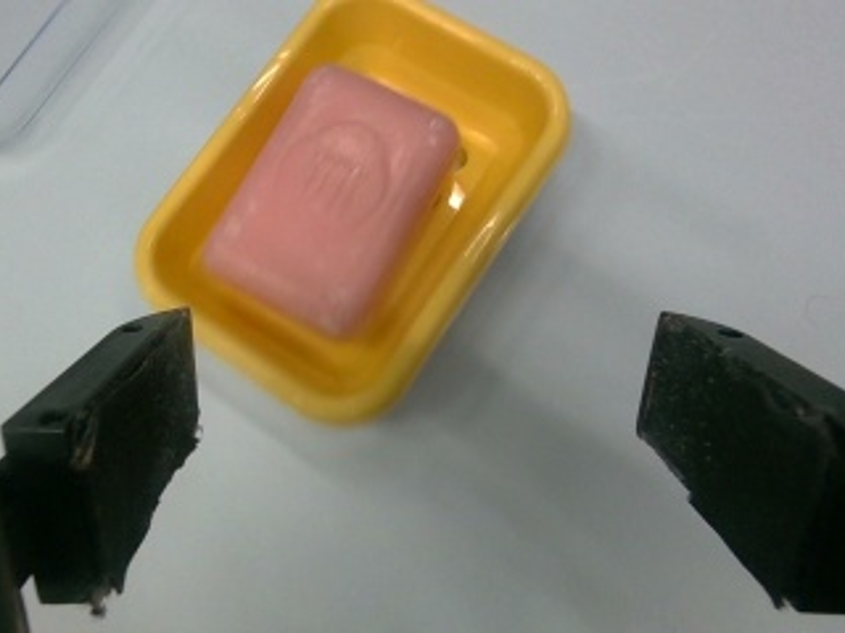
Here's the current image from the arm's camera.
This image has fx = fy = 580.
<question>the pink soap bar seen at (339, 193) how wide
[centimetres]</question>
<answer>Roughly 5.2 centimetres.</answer>
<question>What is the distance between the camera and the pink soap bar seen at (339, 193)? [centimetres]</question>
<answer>I'd say 16.4 centimetres.</answer>
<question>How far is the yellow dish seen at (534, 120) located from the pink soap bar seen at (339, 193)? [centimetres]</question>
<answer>I'd say 6.7 centimetres.</answer>
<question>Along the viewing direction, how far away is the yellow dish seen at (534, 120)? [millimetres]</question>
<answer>Close to 178 millimetres.</answer>
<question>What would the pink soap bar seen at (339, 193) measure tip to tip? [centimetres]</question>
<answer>It measures roughly 7.3 centimetres.</answer>
